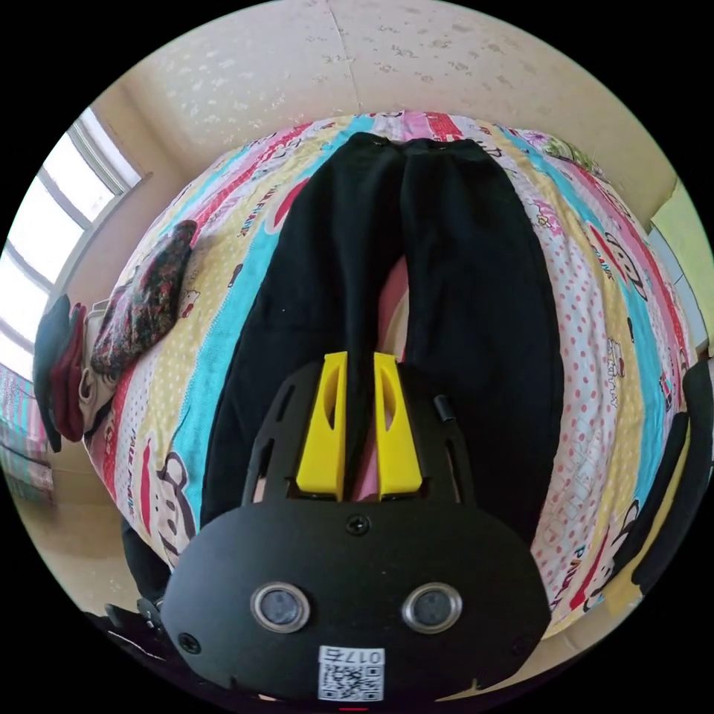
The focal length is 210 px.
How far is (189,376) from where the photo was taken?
9.35 inches

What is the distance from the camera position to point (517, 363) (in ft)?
0.532

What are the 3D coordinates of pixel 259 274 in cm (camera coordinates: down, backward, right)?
(-13.2, -27.4, -14.1)

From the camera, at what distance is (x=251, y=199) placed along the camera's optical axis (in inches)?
13.94

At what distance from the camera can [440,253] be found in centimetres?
21.7

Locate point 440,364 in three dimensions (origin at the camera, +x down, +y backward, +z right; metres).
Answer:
(0.001, -0.179, 0.077)

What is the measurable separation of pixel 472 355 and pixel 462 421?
0.199 feet

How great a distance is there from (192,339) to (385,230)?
32.0 cm

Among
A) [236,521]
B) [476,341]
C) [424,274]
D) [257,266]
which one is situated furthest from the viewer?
[257,266]

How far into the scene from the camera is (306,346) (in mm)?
209

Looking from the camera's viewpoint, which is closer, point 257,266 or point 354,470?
point 354,470

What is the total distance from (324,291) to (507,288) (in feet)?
0.675

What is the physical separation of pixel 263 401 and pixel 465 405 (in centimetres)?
19.0

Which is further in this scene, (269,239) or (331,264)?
(269,239)

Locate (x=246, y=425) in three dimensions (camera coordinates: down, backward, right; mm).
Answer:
(62, -189, -110)

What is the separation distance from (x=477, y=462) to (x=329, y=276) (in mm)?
243

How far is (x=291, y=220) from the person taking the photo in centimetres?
27.0

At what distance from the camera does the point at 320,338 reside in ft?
0.693

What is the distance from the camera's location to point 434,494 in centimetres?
5.6

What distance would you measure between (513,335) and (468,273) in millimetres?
84

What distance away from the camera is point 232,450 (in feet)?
0.600

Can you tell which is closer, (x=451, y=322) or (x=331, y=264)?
(x=451, y=322)

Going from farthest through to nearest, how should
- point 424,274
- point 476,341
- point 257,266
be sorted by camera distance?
point 257,266, point 424,274, point 476,341
